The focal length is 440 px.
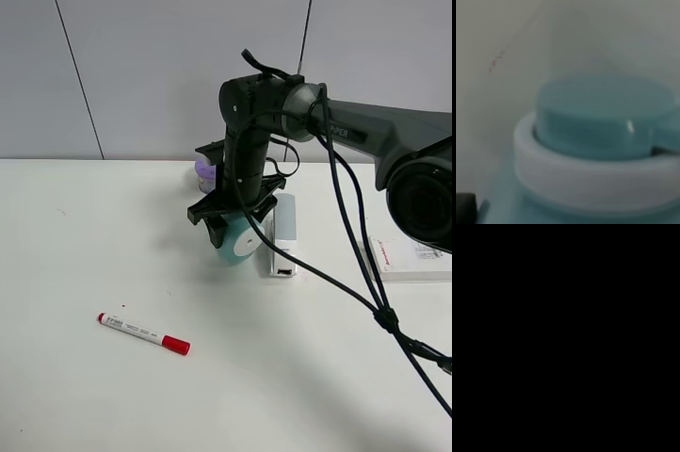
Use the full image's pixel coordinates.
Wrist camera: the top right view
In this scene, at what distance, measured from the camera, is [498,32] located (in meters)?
0.161

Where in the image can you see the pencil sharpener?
[603,181]

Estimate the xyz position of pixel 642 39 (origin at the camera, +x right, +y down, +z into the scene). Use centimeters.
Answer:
(2.7, -2.6, 15.6)

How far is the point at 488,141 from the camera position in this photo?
17.8 cm

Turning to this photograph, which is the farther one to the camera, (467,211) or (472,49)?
(472,49)

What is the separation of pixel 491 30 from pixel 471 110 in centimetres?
3.3

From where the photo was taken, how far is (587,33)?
15.8 cm

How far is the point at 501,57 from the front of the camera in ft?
0.539

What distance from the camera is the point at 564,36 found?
0.522 ft

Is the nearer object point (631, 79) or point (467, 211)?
point (467, 211)

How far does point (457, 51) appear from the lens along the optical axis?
0.543 ft

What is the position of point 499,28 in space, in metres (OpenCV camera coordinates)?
(-0.025, -0.030, 0.160)

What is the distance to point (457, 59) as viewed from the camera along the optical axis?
0.167m

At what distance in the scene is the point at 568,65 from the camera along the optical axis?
16.4cm

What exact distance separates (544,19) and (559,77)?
0.074ft

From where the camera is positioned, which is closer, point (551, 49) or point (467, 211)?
point (467, 211)

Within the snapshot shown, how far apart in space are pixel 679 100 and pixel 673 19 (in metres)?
0.031
